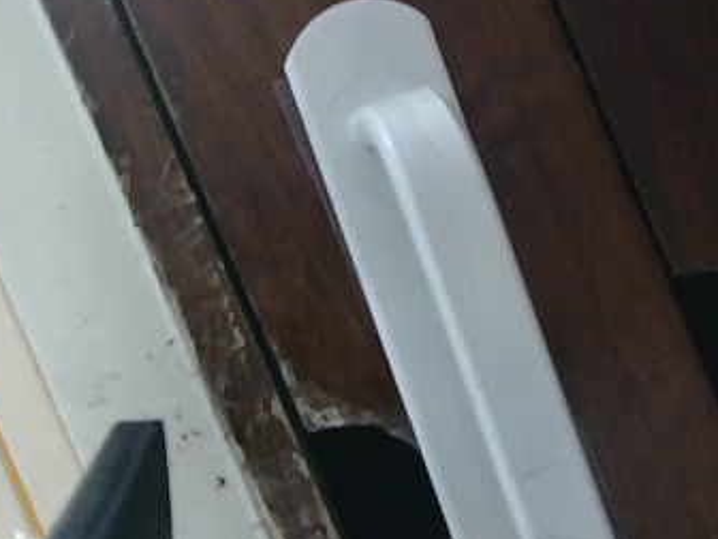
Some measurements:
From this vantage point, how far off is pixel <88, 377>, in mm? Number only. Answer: 199
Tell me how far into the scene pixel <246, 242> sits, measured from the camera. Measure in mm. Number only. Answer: 191
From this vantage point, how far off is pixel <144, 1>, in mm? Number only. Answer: 185
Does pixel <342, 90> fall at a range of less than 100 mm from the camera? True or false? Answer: False.
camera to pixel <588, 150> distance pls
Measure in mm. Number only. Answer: 196
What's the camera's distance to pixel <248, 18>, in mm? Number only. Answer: 188
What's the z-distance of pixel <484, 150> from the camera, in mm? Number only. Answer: 195
